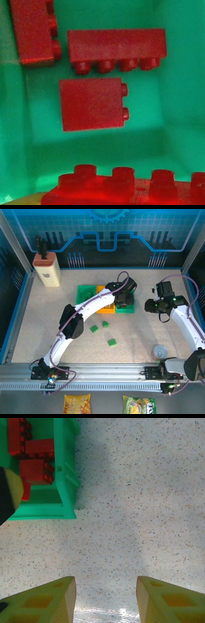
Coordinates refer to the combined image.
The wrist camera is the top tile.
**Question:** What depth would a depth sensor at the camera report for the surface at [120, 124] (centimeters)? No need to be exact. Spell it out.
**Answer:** Sixteen centimetres.

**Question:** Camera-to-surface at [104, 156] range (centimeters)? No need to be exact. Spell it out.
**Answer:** Nineteen centimetres.

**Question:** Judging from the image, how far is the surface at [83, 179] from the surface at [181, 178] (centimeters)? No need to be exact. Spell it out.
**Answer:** Nine centimetres.

